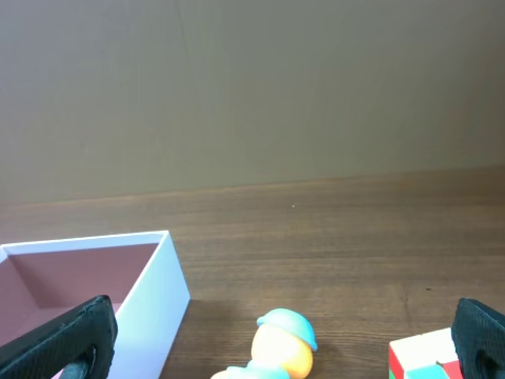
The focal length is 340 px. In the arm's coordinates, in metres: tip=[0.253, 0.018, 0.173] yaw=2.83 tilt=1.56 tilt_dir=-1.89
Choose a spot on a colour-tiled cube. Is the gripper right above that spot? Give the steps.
Colour-tiled cube: at (422, 354)
Where the gripper would land: below the picture
Offset right in the picture ≈ 0.075 m
Offset up in the picture ≈ 0.088 m
Picture right, in the arm's axes = (cos(yaw), sin(yaw)) = (cos(2.83), sin(2.83)) = (-0.952, 0.307)
Picture up, in the arm's axes = (-sin(yaw), cos(yaw)) = (-0.307, -0.952)
Move = offset right · picture right + offset up · picture up = 0.075 · (-0.952, 0.307) + 0.088 · (-0.307, -0.952) = (-0.098, -0.061) m
Target = tip + move = (0.253, 0.018) + (-0.098, -0.061) = (0.155, -0.043) m
Length of the move = √((-0.098)² + (-0.061)²) = 0.115 m
Lined up (within 0.02 m)? 0.115 ≥ 0.02, so no
